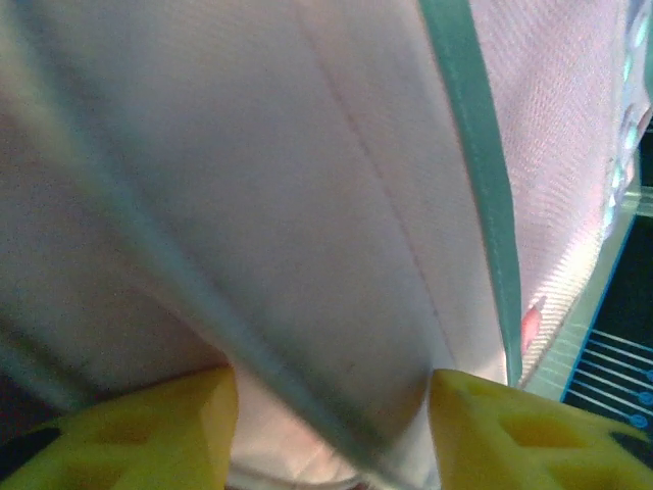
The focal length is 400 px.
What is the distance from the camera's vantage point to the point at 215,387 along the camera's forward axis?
0.258 feet

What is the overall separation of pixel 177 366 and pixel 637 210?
84.6 cm

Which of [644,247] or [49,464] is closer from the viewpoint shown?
[49,464]

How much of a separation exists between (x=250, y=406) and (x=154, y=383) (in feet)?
0.081

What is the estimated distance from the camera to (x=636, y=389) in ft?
1.983

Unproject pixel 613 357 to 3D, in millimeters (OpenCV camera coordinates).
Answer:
(464, 183, 635)

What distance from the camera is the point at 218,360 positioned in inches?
3.34

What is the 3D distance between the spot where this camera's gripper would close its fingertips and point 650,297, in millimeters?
767

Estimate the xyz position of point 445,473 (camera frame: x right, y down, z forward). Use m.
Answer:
(0.025, 0.048, 0.082)

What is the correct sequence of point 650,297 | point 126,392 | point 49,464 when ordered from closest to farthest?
point 49,464 < point 126,392 < point 650,297

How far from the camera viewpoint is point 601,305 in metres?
0.671

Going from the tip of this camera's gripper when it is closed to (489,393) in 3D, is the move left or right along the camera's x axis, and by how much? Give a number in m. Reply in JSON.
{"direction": "right", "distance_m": 0.030}

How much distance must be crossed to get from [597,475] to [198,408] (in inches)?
2.50

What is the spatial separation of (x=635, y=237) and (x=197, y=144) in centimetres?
84.4

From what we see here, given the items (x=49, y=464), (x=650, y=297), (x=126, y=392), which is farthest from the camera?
(x=650, y=297)

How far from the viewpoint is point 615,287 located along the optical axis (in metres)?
0.676

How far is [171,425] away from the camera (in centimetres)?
6.5

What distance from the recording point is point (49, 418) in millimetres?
69

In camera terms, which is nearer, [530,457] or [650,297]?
[530,457]

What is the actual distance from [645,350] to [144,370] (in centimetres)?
77.5

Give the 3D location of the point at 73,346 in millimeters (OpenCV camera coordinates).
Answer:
(-43, 18, 68)

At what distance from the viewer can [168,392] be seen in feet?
0.246

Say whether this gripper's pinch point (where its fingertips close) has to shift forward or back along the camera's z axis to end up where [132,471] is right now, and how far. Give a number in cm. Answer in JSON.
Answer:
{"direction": "back", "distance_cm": 3.9}

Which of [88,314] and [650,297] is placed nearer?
[88,314]

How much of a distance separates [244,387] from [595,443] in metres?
0.067

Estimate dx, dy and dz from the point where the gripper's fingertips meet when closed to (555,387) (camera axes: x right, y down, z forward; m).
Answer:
(0.336, 0.176, 0.485)

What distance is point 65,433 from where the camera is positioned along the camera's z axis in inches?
2.45
